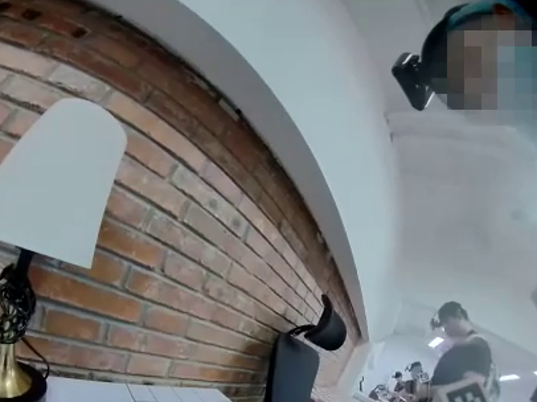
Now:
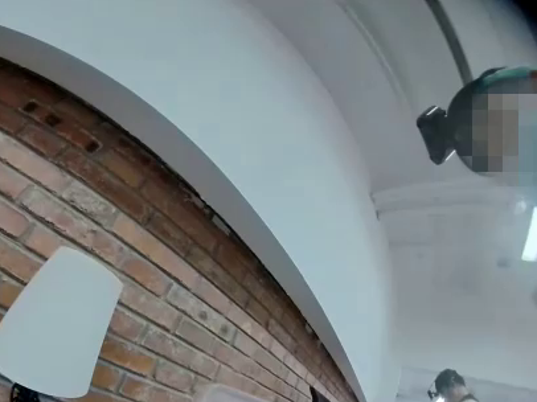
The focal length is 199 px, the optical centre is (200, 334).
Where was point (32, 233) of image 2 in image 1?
[14, 119]
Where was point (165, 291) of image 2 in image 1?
[170, 172]
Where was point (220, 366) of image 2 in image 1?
[232, 264]
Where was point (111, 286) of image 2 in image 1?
[117, 135]
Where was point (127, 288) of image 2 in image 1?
[127, 167]
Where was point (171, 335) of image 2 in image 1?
[178, 222]
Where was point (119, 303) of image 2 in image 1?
[118, 183]
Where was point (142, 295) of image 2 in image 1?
[144, 176]
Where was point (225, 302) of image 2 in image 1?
[236, 191]
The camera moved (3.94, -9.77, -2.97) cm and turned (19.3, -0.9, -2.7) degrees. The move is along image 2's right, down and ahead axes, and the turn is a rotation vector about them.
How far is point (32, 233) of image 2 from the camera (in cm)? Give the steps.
Match in image 1: (14, 119)
Lens distortion: too large to triangulate
Depth by eye ≈ 28.4 cm
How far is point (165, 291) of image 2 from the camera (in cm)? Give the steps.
Match in image 1: (170, 172)
Lens distortion: too large to triangulate
Depth by eye ≈ 45.4 cm
